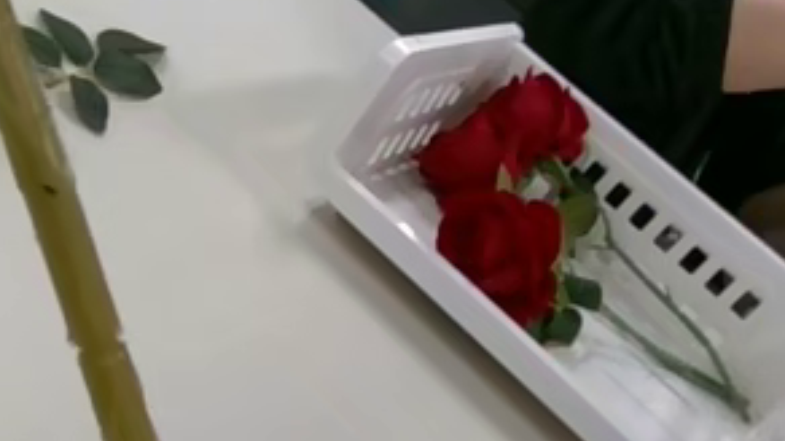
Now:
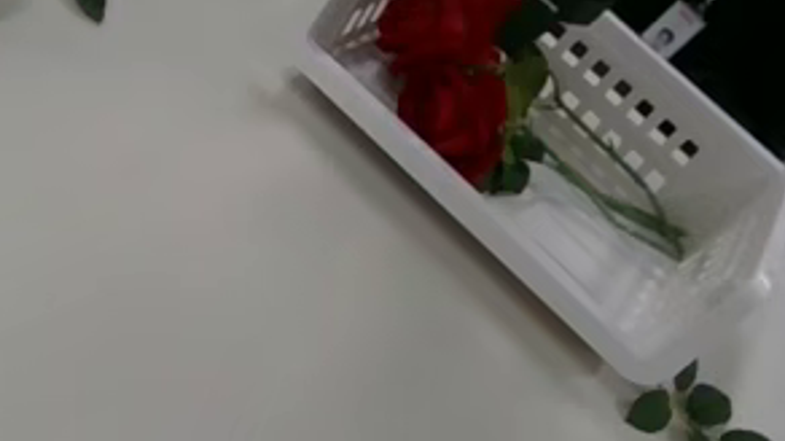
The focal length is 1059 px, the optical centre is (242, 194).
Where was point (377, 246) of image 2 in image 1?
[420, 397]
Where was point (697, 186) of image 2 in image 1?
[762, 345]
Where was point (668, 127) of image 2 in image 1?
[724, 277]
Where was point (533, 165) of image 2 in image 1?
[585, 313]
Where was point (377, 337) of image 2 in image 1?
out of view
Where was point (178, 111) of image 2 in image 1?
[189, 234]
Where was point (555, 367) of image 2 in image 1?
out of view
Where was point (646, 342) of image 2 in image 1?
out of view
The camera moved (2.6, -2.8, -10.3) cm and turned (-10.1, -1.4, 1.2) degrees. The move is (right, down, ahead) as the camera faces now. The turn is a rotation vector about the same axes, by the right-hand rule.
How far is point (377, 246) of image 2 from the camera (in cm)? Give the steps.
Same point in image 1: (420, 397)
Lens distortion: small
Without the rotation = (420, 397) rotated by (10.1, 1.4, -1.2) degrees = (446, 204)
Parallax in x = 446 - 377 = 69 px
Pixels from centre = 446 - 242 = 204 px
Depth = (focal length × move right - pixels from centre × move ahead) / parallax = (1059 × 2.6 - 204 × (-10.3)) / 69 = (2753.4 - (-2101.2)) / 69 = 4854.6 / 69 = 70.4 cm
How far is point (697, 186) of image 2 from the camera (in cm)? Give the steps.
Same point in image 1: (762, 345)
Lens distortion: small
Without the rotation = (762, 345) rotated by (10.1, 1.4, -1.2) degrees = (791, 147)
Parallax in x = 791 - 697 = 94 px
Pixels from centre = 791 - 242 = 549 px
Depth = (focal length × move right - pixels from centre × move ahead) / parallax = (1059 × 2.6 - 549 × (-10.3)) / 94 = (2753.4 - (-5654.7)) / 94 = 8408.1 / 94 = 89.4 cm
